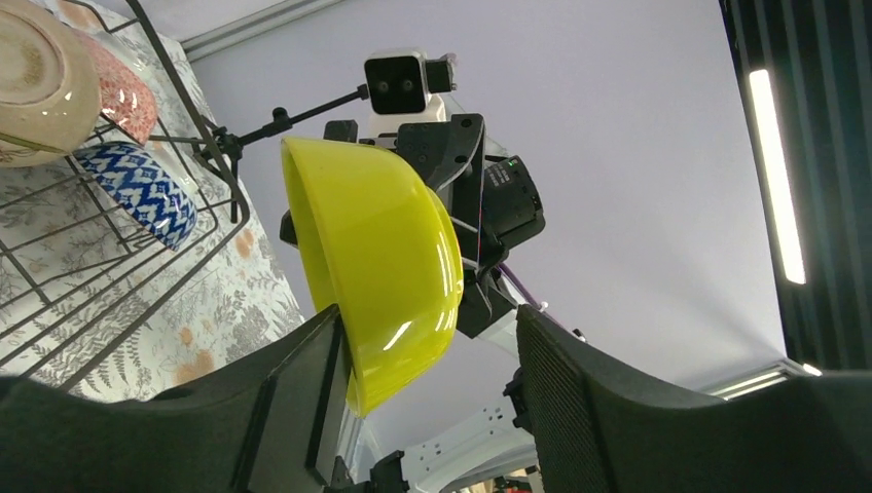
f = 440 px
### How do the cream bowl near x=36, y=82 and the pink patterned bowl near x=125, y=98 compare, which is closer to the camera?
The cream bowl sits closer.

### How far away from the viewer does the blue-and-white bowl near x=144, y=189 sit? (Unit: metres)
I'd estimate 0.365 m.

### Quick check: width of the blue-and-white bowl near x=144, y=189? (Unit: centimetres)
Approximately 4.6 cm.

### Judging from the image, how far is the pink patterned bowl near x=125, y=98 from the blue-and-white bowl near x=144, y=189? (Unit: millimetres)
My estimate is 82 mm.

